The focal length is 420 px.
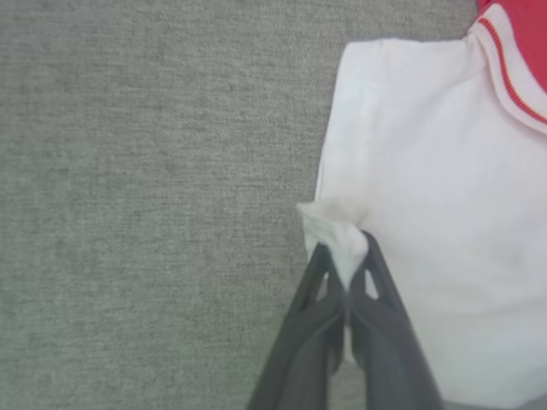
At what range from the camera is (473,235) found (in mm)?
133

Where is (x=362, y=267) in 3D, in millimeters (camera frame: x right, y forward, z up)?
(18, 85, -13)

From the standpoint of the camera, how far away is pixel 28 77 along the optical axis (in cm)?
15.3

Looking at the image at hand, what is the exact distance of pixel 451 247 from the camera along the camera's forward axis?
0.434ft

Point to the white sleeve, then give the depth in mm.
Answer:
(487,262), 129 mm

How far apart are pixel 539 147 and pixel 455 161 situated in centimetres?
3.3

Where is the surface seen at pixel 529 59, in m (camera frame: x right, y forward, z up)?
(0.099, 0.147, 0.058)

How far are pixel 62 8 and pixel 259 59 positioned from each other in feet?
0.22

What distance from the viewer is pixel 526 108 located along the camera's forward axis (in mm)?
140

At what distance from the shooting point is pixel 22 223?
0.15 m

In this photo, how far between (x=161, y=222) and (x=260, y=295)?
0.131 feet

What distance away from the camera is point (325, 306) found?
77mm

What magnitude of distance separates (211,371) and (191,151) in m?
0.07

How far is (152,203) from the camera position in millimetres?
146

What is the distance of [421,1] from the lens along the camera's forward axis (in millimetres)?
158
